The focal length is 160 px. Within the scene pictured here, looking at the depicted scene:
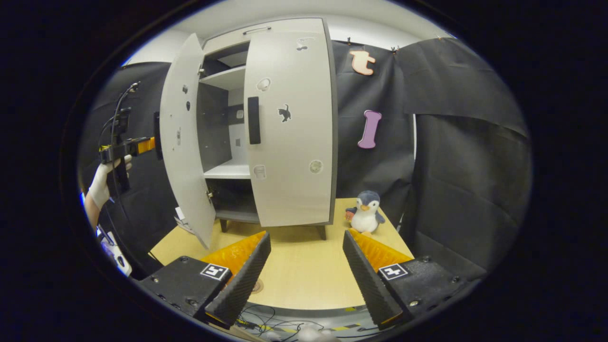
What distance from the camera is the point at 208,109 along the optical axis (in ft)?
1.555

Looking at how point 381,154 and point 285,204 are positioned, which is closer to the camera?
point 285,204

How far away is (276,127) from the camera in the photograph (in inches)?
15.53

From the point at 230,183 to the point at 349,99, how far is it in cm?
88.7

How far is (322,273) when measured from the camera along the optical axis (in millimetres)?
423

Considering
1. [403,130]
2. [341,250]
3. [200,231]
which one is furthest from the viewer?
[403,130]

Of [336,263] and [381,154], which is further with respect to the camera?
[381,154]

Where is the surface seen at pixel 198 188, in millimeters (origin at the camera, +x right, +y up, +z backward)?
(-369, -57, -430)

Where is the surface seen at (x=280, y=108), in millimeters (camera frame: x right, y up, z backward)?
(-65, 206, -375)

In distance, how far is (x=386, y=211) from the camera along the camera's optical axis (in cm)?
108.4

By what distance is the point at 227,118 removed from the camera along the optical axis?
62.5 centimetres

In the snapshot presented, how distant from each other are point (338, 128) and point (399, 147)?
0.457 metres

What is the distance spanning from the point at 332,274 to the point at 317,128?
0.547 m

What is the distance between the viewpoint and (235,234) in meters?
0.634

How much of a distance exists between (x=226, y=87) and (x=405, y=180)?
1308 mm

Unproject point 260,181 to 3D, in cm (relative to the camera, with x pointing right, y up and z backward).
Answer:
(-13.6, -2.4, -44.8)

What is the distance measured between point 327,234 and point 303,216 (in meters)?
0.221

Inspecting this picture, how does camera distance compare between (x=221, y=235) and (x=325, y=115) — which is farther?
(x=221, y=235)

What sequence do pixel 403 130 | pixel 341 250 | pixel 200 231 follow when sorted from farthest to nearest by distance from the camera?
pixel 403 130 → pixel 341 250 → pixel 200 231

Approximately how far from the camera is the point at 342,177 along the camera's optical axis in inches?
39.32

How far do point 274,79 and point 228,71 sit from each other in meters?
0.224

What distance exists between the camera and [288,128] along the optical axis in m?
0.399

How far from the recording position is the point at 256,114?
0.360 m
